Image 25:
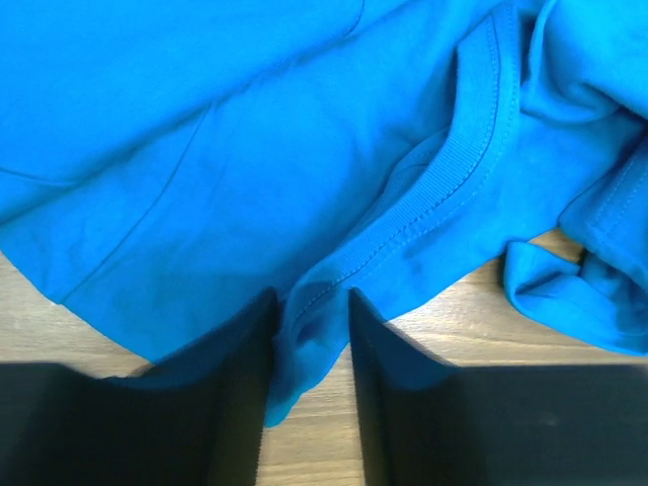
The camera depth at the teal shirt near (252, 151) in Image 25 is 14.2cm.
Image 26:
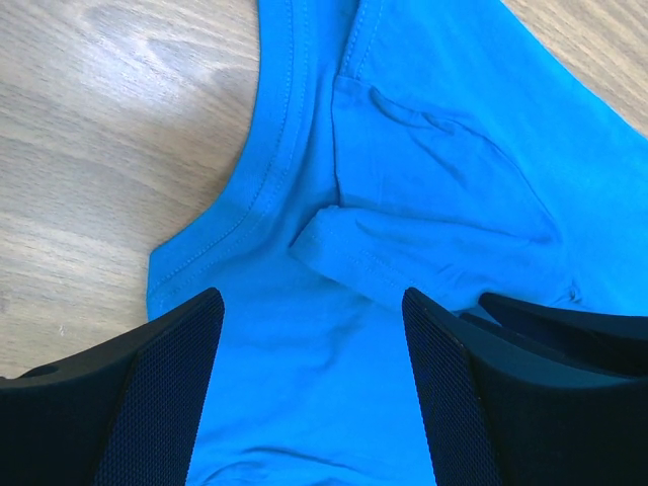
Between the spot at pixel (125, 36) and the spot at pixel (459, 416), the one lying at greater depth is the spot at pixel (125, 36).
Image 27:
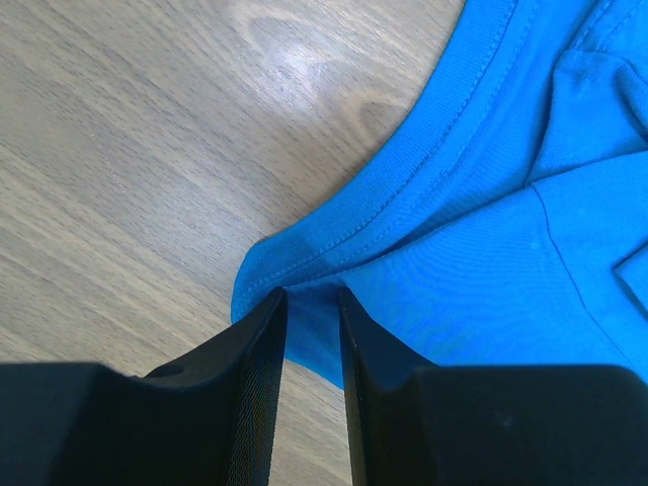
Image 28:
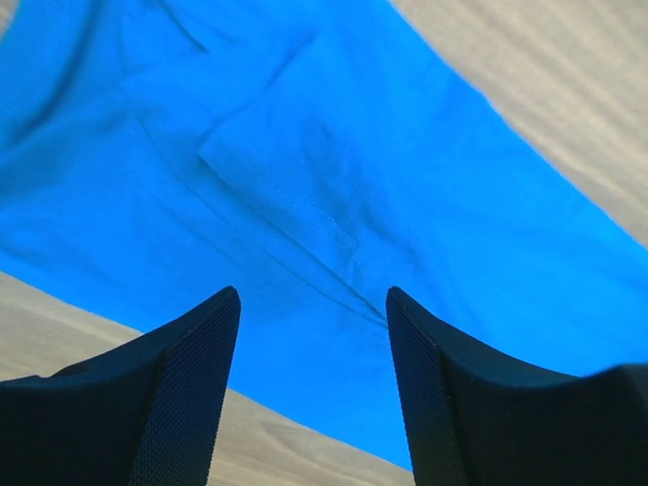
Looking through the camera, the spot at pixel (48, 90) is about 17.6cm away.
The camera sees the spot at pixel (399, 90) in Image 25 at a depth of 15.0cm.
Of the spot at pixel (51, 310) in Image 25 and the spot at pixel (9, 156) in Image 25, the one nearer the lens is the spot at pixel (9, 156) in Image 25.
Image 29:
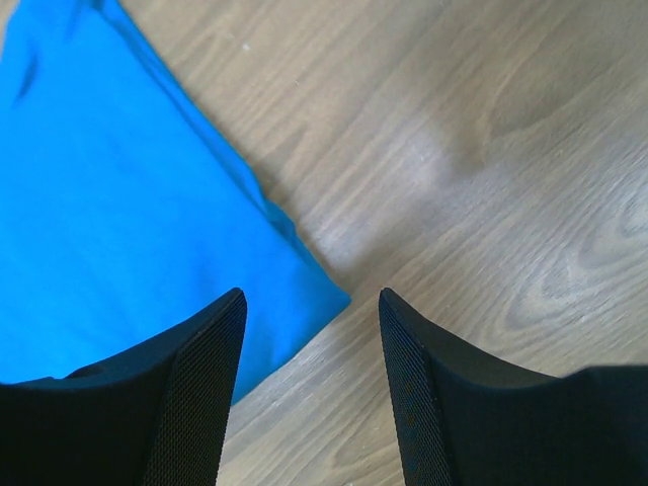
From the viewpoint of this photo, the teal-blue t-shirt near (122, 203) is 19.7cm away.
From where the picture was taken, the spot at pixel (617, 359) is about 16.7cm away.
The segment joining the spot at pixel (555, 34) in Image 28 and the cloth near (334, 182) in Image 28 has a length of 14.4cm.
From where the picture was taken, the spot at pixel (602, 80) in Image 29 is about 16.4cm away.
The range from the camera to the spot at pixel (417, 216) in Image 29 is 18.5cm.
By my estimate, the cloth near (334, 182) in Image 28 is 20.9cm from the camera.
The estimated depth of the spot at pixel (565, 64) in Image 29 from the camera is 16.7cm.
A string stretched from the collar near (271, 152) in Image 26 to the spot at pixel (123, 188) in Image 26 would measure 7.0cm.
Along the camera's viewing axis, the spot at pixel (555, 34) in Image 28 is 21.2cm out.
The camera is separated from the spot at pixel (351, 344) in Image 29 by 19.5cm.
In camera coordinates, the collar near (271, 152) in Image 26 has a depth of 19.1cm.
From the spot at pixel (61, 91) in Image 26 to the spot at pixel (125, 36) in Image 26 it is 3.4cm.
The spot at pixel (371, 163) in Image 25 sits 15.5cm from the camera.
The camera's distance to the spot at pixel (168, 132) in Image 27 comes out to 13.7cm.
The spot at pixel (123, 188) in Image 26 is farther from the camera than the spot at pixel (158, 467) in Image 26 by 8.3cm.
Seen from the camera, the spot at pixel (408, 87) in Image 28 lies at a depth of 20.5cm.
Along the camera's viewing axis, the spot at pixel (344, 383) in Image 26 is 24.5cm out.
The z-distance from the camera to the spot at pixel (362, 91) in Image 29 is 18.8cm.
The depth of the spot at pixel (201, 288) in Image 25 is 14.9cm.
